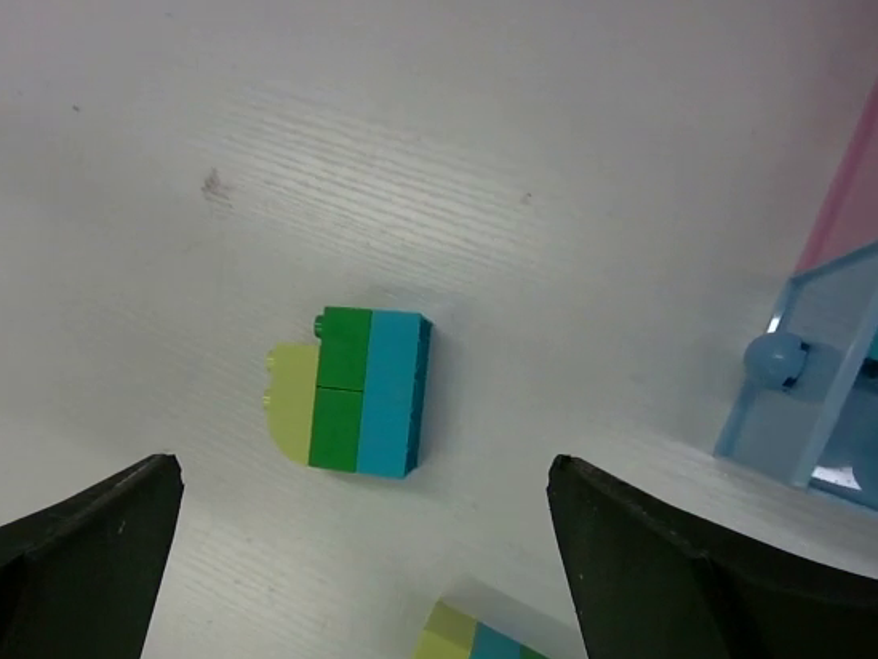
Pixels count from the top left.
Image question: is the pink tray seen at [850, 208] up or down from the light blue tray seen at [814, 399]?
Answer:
up
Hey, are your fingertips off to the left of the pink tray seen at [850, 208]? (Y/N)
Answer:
Y
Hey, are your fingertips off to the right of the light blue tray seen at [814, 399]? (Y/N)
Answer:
N
